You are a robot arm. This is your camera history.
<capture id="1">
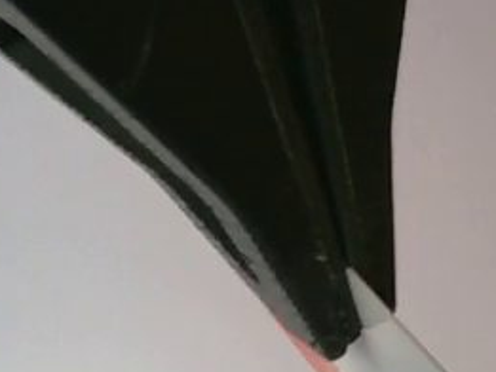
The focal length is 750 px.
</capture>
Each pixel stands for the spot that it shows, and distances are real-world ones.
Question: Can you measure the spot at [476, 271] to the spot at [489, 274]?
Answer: 0.011 meters.

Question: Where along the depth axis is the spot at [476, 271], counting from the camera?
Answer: 0.577 meters.

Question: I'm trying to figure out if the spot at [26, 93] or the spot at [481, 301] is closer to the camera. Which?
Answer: The spot at [481, 301].

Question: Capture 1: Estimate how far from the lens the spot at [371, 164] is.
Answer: 0.085 meters.

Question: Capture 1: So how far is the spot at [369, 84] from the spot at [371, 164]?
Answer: 0.010 meters.

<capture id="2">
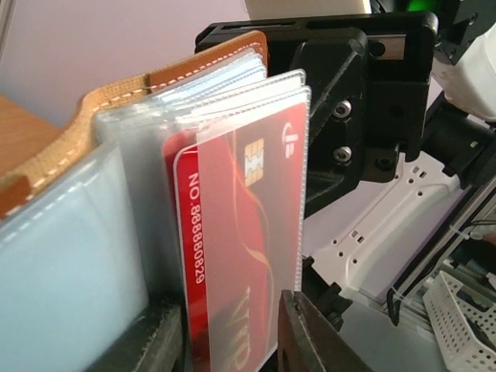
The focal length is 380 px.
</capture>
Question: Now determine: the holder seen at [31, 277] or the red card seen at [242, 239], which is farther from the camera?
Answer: The red card.

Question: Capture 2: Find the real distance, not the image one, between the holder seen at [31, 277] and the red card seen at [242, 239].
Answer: 0.051 meters.

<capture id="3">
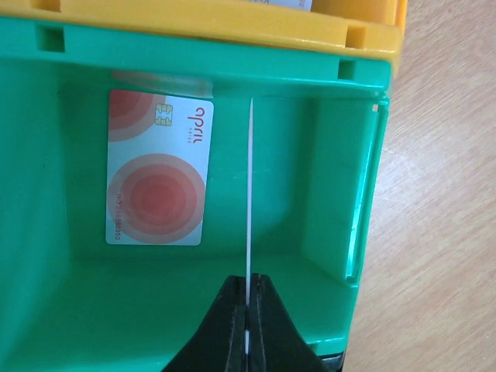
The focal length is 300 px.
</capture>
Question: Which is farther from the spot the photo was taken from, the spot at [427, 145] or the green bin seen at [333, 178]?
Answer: The spot at [427, 145].

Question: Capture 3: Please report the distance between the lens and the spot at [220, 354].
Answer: 0.055 meters.

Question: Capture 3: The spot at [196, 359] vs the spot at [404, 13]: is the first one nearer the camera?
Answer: Yep.

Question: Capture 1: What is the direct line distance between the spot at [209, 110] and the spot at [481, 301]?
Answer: 0.538 meters.

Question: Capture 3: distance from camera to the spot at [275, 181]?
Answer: 0.188 meters.

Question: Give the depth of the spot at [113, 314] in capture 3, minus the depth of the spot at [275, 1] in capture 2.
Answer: -0.026 meters.

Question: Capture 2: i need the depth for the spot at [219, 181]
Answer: 0.081 meters.

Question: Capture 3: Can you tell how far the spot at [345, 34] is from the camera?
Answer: 0.096 meters.

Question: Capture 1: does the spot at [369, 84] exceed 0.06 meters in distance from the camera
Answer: Yep.

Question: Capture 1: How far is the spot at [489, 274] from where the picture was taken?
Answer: 0.574 meters.

